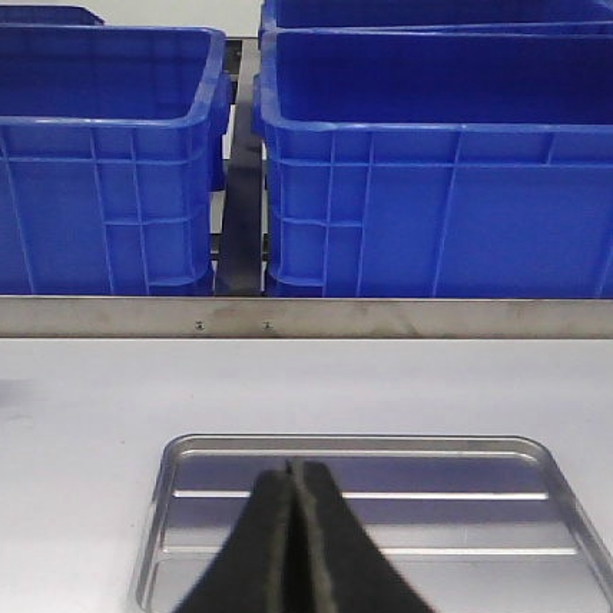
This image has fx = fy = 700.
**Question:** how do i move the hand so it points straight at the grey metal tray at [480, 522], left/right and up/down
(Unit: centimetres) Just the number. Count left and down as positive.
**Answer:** -10.5, +16.5

